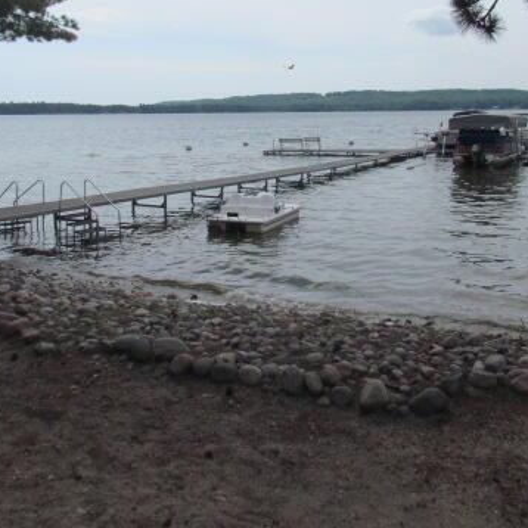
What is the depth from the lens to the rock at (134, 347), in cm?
553.1
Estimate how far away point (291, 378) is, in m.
4.992
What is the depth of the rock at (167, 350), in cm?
552.3
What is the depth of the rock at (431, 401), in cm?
468.4
